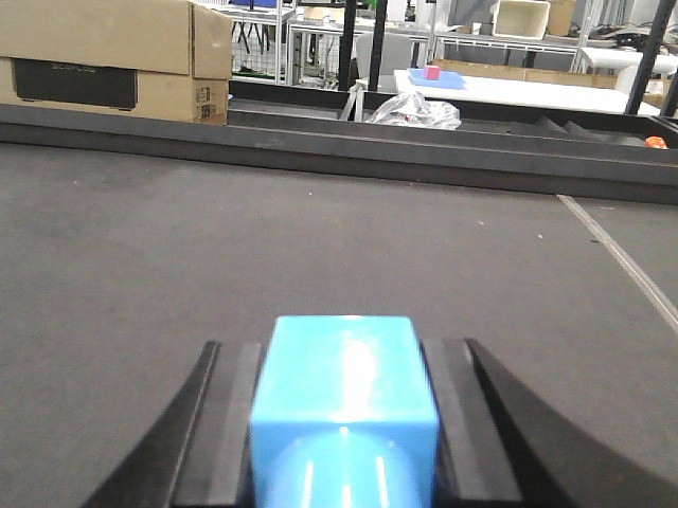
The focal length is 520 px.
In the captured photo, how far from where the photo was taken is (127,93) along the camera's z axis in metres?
1.006

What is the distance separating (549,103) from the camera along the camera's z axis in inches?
78.66

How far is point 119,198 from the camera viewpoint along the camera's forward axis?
859mm

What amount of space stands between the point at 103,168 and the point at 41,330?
486 millimetres

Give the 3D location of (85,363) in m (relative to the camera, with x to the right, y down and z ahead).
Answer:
(-0.242, 0.122, 0.507)

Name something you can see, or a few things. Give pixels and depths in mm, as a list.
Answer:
- blue block (344, 372): 97 mm

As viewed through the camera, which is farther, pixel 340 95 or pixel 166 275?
pixel 340 95

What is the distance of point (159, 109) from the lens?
101.3 cm

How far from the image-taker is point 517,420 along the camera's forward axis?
0.085 meters

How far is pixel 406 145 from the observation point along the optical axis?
38.70 inches

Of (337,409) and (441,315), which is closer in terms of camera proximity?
(337,409)

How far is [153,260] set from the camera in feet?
2.266

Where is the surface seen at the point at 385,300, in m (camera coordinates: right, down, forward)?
(0.058, 0.079, 0.653)

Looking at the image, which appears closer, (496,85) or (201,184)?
(201,184)

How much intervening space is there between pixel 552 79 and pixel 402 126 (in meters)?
1.992

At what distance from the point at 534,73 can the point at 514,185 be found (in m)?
2.129

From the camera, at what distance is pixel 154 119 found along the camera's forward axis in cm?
99.6

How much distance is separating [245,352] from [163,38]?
98.2cm
